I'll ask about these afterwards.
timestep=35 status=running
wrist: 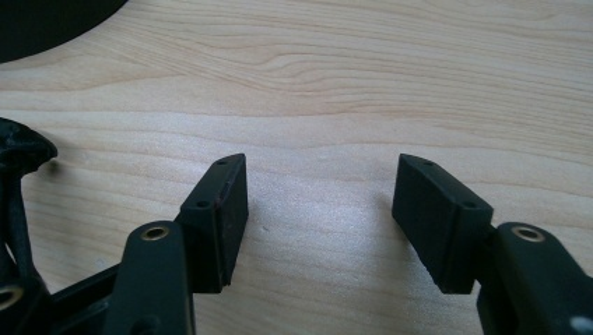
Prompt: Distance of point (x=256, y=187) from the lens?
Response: 113 millimetres

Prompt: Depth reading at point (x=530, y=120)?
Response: 129 millimetres

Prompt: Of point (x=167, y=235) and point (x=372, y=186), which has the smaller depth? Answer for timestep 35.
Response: Point (x=167, y=235)

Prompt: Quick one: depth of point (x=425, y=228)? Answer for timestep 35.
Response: 78 millimetres

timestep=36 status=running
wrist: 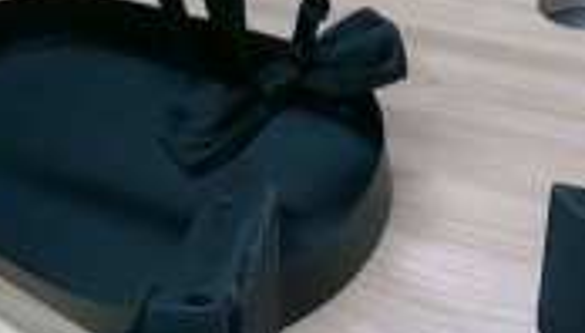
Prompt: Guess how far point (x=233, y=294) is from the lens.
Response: 77 millimetres

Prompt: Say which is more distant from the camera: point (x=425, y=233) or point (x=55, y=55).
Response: Point (x=55, y=55)

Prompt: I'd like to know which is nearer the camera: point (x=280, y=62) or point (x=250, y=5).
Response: Point (x=280, y=62)

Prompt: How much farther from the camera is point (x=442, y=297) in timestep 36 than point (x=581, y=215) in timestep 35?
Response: 150 millimetres

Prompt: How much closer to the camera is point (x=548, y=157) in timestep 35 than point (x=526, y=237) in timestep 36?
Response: 151 millimetres

